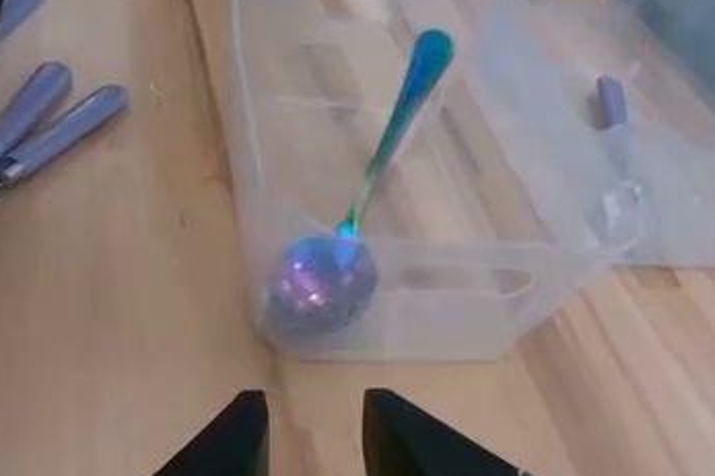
Question: Quick sanity check: is the teal spoon seen at (359,192) closer than 130 mm to the end effector tips? (Y/N)
Answer: N

